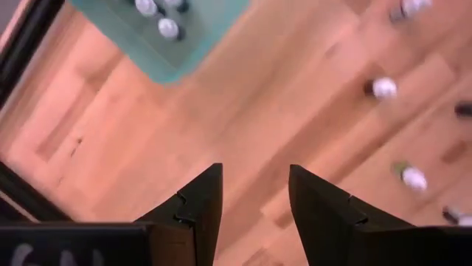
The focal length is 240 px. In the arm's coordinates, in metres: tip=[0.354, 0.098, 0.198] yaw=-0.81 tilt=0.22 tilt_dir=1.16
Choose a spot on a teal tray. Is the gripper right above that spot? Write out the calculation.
Teal tray: pixel (167, 58)
Going straight down, the gripper lands at: (260, 128)
Error right in the image ≈ -0.115 m
Error up in the image ≈ 0.088 m
Image right, in the arm's axes = (cos(yaw), sin(yaw)) = (cos(-0.81), sin(-0.81)) = (0.689, -0.724)
Image up, in the arm's axes = (-sin(yaw), cos(yaw)) = (0.724, 0.689)
Move = error right × image right + error up × image up = -0.115 × (0.689, -0.724) + 0.088 × (0.724, 0.689) = (-0.016, 0.144) m
New position = tip + move = (0.354, 0.098) + (-0.016, 0.144) = (0.338, 0.242) m
Length of the move = √((-0.016)² + 0.144²) = 0.145 m
Lined up (within 0.02 m)? 0.145 ≥ 0.02, so no
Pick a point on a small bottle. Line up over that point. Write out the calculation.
Small bottle: pixel (380, 88)
Going straight down, the gripper lands at: (260, 128)
Error right in the image ≈ 0.125 m
Error up in the image ≈ 0.047 m
Image right, in the arm's axes = (cos(yaw), sin(yaw)) = (cos(-0.81), sin(-0.81)) = (0.689, -0.724)
Image up, in the arm's axes = (-sin(yaw), cos(yaw)) = (0.724, 0.689)
Move = error right × image right + error up × image up = 0.125 × (0.689, -0.724) + 0.047 × (0.724, 0.689) = (0.120, -0.058) m
New position = tip + move = (0.354, 0.098) + (0.120, -0.058) = (0.474, 0.040) m
Length of the move = √(0.120² + (-0.058)²) = 0.133 m
Lined up before moving (within 0.02 m)? 0.133 ≥ 0.02, so no
